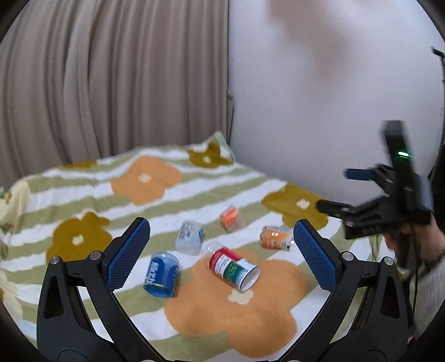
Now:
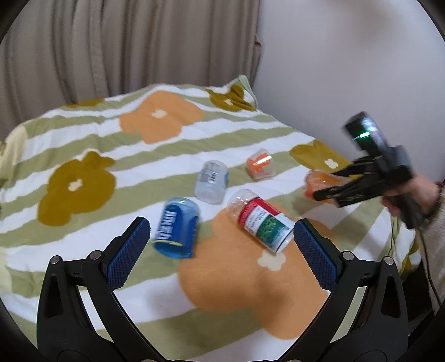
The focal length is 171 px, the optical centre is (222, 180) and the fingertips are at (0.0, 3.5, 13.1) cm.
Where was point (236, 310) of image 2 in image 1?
[211, 334]
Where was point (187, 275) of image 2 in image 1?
[171, 309]
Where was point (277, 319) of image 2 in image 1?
[246, 341]
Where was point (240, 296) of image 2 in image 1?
[214, 324]
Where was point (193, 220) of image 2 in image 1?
[173, 269]
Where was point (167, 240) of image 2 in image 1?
[153, 282]
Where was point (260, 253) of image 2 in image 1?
[230, 291]
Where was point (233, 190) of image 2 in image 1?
[206, 243]
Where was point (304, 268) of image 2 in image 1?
[270, 301]
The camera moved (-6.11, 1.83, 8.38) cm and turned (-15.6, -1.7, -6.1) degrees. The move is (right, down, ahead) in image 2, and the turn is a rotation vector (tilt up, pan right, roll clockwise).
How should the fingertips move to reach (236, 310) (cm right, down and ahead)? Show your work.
In image 1: (211, 334)
Lens distortion: too large to triangulate
Estimated depth ≈ 20.3 cm
Right of the camera ≈ 2.2 cm
Down from the camera ≈ 19.8 cm
From the fingertips = (right, down, depth) - fingertips = (2.2, 19.8, 20.3) - (0.0, 3.5, 13.1) = (2.2, 16.3, 7.2) cm
Is that point where the fingertips would close? no
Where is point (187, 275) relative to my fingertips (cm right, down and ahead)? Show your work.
In image 1: (171, 309)
Lens distortion: too large to triangulate
Estimated depth ≈ 23.6 cm
Right of the camera ≈ -5.5 cm
Down from the camera ≈ 15.1 cm
From the fingertips = (right, down, depth) - fingertips = (-5.5, 15.1, 23.6) - (0.0, 3.5, 13.1) = (-5.5, 11.6, 10.5) cm
Is that point where the fingertips would close? no
